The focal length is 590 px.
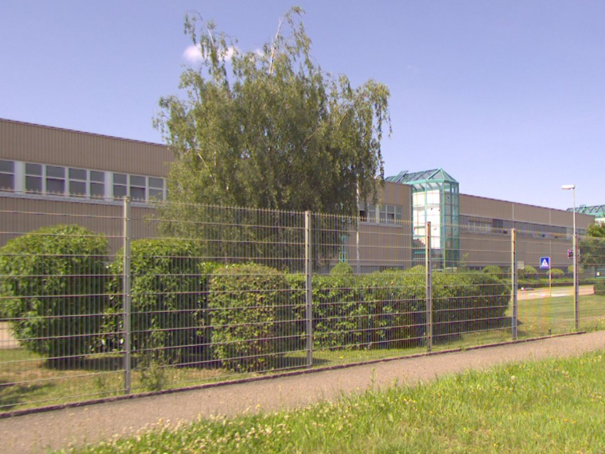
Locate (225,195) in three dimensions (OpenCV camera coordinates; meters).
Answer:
(-2.37, -0.91, 18.37)

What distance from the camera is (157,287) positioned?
868 cm

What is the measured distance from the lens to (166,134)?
2005 centimetres

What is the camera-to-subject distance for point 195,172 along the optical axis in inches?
815

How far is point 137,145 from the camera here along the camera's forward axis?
126 ft

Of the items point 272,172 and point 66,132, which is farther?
point 66,132

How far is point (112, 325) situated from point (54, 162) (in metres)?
26.7

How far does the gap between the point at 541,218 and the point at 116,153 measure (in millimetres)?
56449

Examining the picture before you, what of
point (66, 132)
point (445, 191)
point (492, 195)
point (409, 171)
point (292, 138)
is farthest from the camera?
point (492, 195)

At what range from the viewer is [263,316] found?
29.6ft

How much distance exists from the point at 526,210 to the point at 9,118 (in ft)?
192

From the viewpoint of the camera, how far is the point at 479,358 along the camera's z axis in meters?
8.57

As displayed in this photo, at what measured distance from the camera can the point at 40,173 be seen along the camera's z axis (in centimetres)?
3455

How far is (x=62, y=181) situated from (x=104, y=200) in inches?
101

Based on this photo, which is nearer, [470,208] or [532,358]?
[532,358]

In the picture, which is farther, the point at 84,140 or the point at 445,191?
the point at 445,191

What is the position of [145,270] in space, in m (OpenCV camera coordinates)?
(-2.28, 0.62, 8.71)

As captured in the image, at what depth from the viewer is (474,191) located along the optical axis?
64.0 m

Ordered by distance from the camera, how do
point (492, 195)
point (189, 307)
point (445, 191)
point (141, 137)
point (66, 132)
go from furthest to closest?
1. point (492, 195)
2. point (445, 191)
3. point (141, 137)
4. point (66, 132)
5. point (189, 307)

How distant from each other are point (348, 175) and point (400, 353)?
10.8 metres

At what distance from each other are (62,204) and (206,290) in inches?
1124

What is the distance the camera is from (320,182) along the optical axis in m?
20.4

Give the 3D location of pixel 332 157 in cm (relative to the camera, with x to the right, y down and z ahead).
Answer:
(105, -228, 2035)
